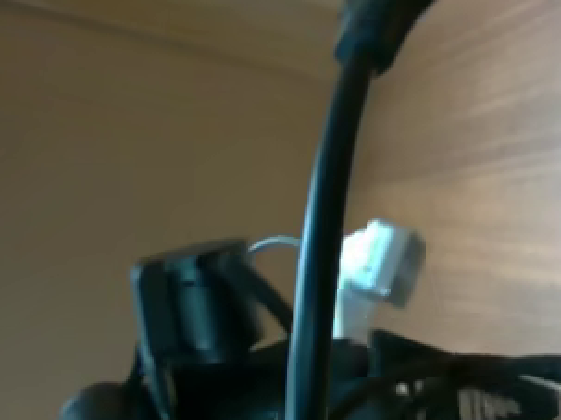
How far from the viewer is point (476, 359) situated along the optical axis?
252 mm

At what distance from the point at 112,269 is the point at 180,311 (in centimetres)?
58.6

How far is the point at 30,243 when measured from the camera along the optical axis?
2.802 ft

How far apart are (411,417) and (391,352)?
28mm

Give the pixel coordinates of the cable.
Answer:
(326, 219)

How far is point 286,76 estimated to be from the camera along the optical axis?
94.8 cm

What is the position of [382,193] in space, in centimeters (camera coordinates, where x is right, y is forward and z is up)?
(14.8, 86.6, 2.3)

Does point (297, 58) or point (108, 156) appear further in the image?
point (297, 58)

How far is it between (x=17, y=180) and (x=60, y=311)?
0.195 meters

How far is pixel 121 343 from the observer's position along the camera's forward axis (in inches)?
35.10

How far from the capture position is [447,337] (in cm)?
68.3

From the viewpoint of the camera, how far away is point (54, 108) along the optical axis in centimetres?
85.5

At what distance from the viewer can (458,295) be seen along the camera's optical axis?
671mm

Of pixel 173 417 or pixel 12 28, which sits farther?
pixel 12 28

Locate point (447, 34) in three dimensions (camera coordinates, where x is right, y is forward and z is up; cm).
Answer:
(21.1, 75.9, 22.1)

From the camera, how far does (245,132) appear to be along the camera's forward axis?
0.933 m

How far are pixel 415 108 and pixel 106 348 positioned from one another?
0.561 meters

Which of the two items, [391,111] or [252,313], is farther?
[391,111]
